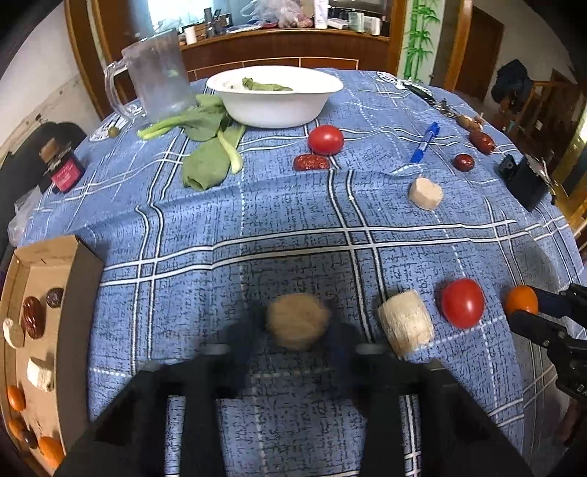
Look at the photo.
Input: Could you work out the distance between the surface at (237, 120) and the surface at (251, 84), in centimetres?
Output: I get 7.0 cm.
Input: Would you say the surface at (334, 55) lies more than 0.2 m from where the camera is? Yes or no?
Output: Yes.
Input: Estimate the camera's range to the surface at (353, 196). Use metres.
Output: About 0.170 m.
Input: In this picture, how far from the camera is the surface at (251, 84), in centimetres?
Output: Close to 22.7 cm.
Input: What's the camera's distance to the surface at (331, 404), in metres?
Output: It's 0.098 m away.
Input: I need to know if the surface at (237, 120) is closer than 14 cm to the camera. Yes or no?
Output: No.
